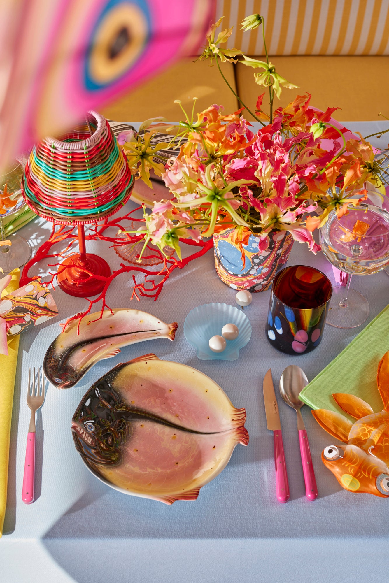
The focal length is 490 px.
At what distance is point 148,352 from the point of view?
84 centimetres

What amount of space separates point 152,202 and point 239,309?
0.31m

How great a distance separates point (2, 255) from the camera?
0.95 metres

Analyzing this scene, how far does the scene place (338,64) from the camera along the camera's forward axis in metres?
2.10

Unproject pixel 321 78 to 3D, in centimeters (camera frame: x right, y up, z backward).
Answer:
(52, 87, -202)

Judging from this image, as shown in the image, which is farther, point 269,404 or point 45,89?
point 269,404

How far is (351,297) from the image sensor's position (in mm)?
919

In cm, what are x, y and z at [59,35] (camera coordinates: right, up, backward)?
(-17, 32, -61)

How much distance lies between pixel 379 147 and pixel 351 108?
804 millimetres

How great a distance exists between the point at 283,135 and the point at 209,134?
27 centimetres

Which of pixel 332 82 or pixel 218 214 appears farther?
pixel 332 82

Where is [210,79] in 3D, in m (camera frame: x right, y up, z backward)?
(0.06, 0.84, -1.95)

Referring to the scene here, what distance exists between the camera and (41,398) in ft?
2.49

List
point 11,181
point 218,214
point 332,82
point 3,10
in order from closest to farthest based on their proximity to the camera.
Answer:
point 3,10
point 218,214
point 11,181
point 332,82

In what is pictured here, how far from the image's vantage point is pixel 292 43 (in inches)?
82.4

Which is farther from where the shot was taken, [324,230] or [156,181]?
[156,181]

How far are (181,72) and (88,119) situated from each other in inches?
55.2

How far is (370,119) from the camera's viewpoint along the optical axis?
187 cm

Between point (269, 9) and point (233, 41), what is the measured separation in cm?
19

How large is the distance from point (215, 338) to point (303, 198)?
0.87 ft

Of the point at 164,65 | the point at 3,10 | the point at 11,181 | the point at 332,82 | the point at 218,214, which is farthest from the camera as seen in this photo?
the point at 332,82

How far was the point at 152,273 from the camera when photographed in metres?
0.89

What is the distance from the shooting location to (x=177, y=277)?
95 cm
